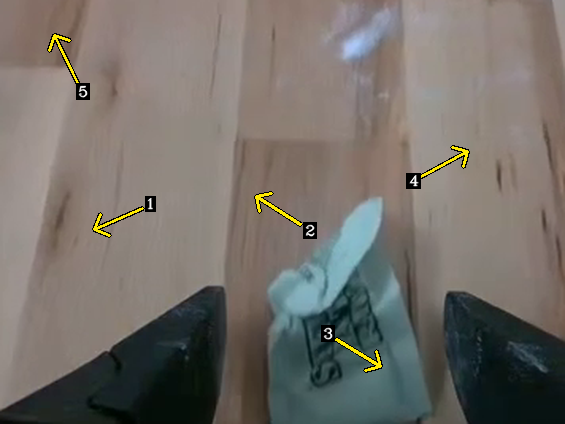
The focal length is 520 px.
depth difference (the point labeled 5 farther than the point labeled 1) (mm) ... 20
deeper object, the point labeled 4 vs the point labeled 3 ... point labeled 4
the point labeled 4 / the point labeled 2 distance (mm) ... 55
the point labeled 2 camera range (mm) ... 126
